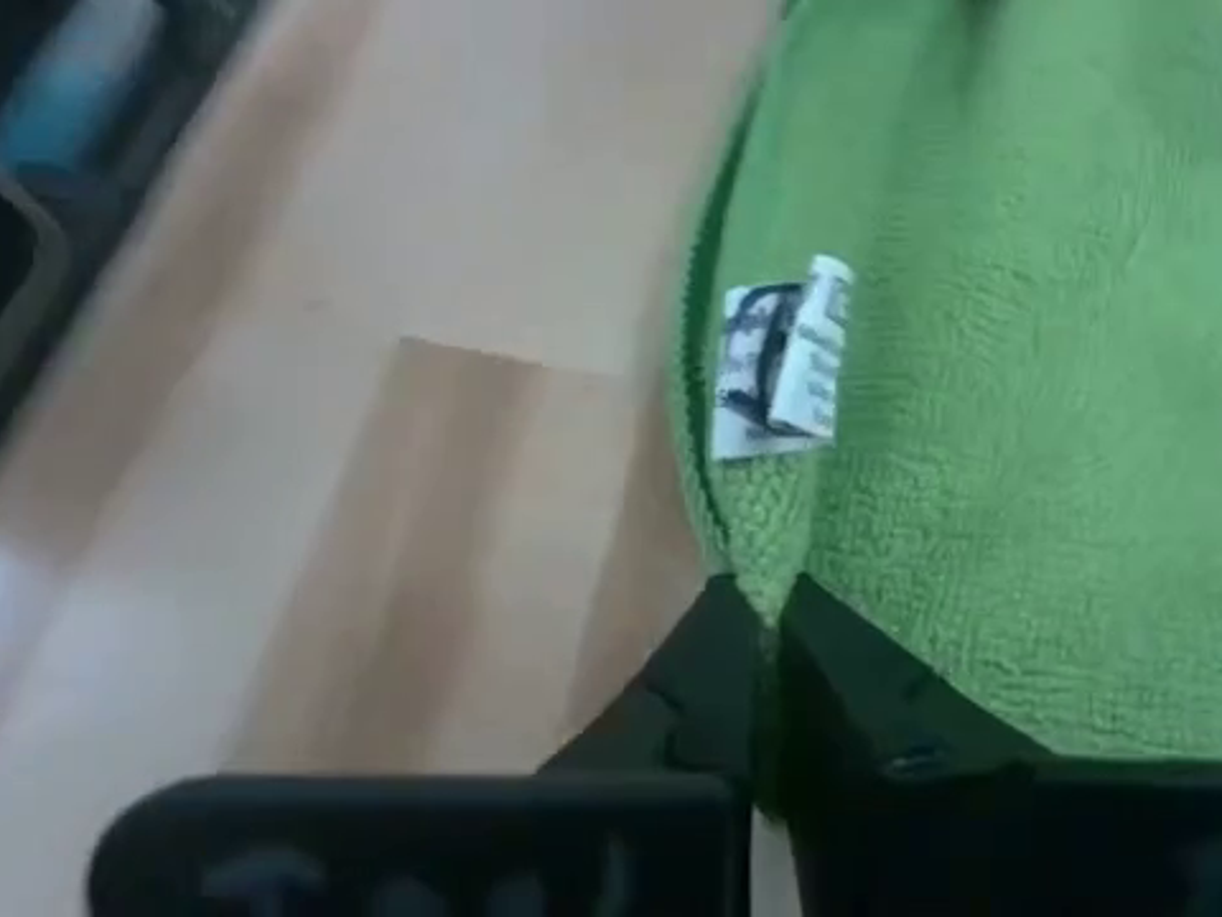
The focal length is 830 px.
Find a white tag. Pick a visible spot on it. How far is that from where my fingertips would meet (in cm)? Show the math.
Where the fingertips would meet: at (747, 603), depth ≈ 10.9 cm
White tag: at (767, 357), depth ≈ 11.7 cm
Ahead = object depth − fingertip depth = 11.7 − 10.9 = 0.8 cm
Right of the fingertips ≈ 0.4 cm
Down from the fingertips ≈ -3.3 cm
Distance = √(ahead² + right² + down²) = √(0.8² + 0.4² + (-3.3)²) = 3.4 cm
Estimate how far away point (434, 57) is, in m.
0.161
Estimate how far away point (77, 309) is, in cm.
13.8
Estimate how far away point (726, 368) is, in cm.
11.8
